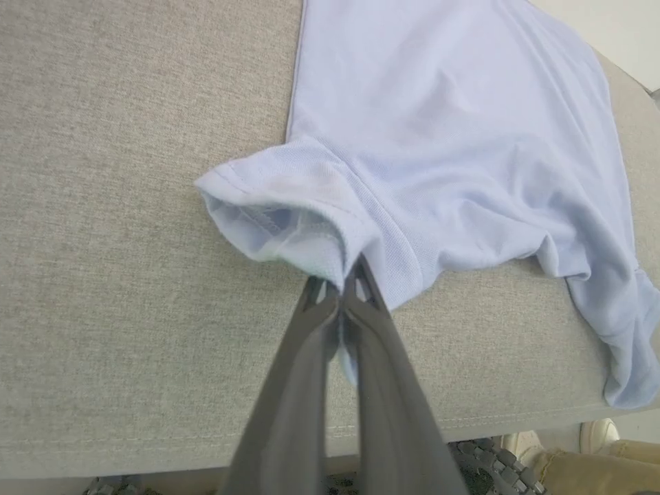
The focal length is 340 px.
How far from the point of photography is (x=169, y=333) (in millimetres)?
166

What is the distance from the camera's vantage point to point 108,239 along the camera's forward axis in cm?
15.7

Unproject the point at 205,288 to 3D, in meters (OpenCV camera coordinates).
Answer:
(-0.064, 0.021, 0.173)

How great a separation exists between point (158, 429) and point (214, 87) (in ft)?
0.59

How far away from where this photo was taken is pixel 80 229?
15.2 cm

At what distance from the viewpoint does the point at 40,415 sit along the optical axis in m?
0.14

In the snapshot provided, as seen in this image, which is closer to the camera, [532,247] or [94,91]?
[94,91]

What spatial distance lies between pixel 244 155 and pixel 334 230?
0.361ft

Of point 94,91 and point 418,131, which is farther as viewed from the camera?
point 418,131

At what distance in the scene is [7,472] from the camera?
0.14 metres

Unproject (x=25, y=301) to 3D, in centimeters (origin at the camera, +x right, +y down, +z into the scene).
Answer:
(-13.3, 2.4, 14.2)

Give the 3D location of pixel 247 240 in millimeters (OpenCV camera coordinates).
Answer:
(-38, -4, 154)

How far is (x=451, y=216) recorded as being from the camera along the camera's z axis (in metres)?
0.22

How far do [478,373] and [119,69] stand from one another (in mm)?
292

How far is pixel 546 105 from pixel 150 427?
1.330 ft

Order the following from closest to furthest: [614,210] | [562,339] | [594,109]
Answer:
[562,339] < [614,210] < [594,109]

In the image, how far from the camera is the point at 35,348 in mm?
143

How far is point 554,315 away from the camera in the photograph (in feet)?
0.93

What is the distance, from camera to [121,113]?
163mm

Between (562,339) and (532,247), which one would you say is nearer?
(532,247)

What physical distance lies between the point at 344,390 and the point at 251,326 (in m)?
0.07

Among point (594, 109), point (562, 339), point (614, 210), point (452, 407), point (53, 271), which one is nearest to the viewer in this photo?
point (53, 271)

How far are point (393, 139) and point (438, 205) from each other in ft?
0.17
